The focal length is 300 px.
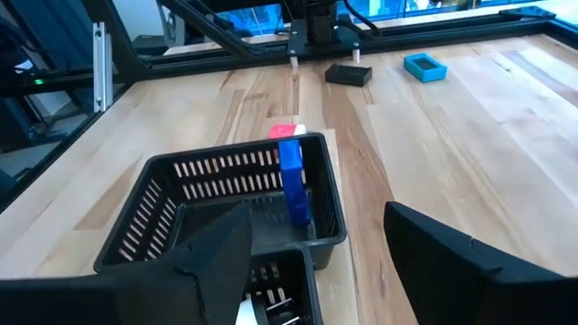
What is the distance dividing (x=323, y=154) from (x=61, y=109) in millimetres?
3241

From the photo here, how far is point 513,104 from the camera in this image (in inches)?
13.06

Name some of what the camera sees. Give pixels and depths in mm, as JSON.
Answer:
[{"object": "tray", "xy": [181, 195], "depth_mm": 275}]

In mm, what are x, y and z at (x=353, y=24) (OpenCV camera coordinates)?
(111, -237, 503)

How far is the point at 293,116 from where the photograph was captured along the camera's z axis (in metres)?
0.38

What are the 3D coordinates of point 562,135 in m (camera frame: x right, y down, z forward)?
(0.268, -0.026, 0.280)

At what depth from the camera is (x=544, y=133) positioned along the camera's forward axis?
0.940 feet

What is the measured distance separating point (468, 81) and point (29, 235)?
0.53 metres

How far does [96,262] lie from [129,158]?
205 millimetres

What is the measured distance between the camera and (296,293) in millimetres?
181

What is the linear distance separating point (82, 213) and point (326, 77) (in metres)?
0.35

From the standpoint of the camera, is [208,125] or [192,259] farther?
[208,125]

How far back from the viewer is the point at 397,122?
33.8cm

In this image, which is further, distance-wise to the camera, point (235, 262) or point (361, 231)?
point (361, 231)

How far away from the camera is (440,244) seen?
0.235 feet

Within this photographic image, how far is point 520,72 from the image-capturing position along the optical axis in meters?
0.39

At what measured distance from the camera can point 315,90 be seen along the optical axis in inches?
16.78

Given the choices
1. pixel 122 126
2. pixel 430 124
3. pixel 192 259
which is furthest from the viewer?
pixel 122 126
